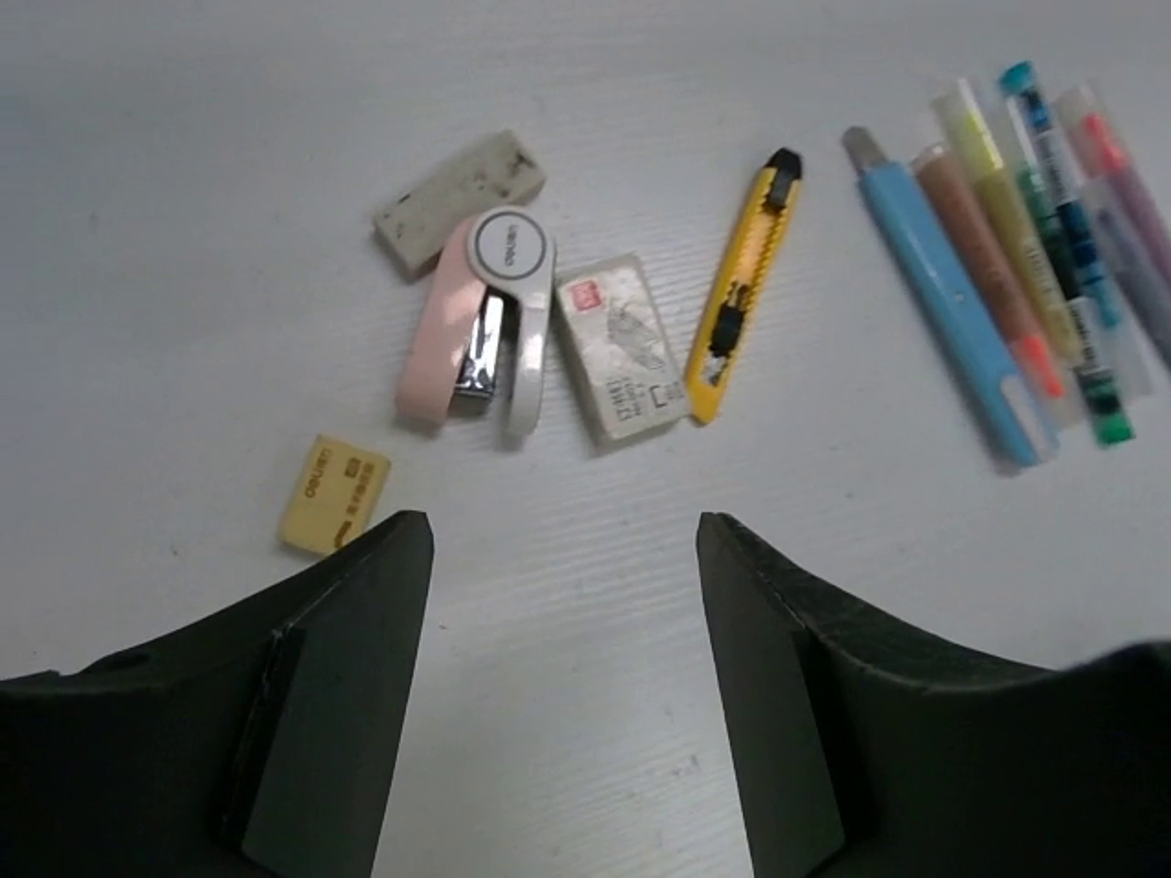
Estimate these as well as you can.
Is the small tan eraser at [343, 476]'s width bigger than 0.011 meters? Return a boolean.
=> true
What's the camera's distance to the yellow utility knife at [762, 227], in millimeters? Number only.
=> 254
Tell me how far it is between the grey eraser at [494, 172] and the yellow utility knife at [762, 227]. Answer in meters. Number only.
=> 0.095
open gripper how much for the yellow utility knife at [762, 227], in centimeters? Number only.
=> 1.6
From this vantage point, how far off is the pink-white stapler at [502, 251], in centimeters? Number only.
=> 21.2
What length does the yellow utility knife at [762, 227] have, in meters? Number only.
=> 0.100
